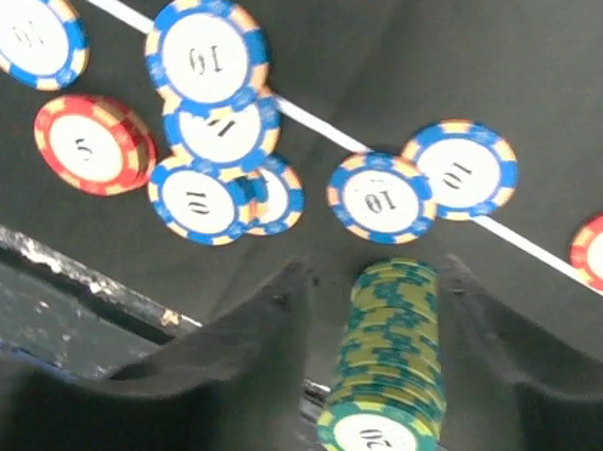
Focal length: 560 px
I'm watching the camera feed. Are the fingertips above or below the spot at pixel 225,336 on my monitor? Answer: Above
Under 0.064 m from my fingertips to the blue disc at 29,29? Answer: Nope
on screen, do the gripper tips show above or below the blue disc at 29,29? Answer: Below
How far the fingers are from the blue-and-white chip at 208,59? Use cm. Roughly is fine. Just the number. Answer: 9
